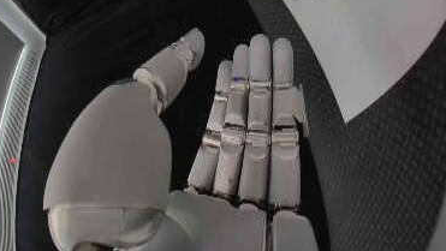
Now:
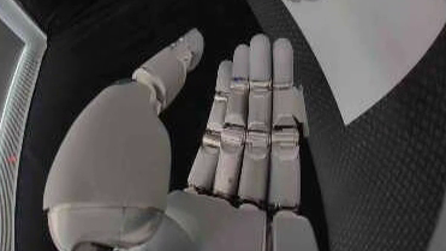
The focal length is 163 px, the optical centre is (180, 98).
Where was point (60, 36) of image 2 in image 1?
[60, 36]
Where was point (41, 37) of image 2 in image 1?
[40, 37]
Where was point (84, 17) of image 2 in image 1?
[84, 16]
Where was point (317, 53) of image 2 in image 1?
[317, 51]
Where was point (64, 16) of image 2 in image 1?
[63, 15]
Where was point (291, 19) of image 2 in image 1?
[290, 17]
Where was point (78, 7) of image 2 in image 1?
[78, 7]
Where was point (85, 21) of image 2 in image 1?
[85, 20]
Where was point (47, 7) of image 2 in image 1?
[46, 7]
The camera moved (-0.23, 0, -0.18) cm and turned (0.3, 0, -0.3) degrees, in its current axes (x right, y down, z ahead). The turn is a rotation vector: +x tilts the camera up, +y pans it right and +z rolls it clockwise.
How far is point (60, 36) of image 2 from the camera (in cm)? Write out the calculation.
In image 1: (60, 36)
Lens distortion: too large to triangulate
Estimated depth ≈ 153.4 cm
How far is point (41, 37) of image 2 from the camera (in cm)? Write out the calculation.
In image 1: (40, 37)
Lens distortion: too large to triangulate
Estimated depth ≈ 131.9 cm
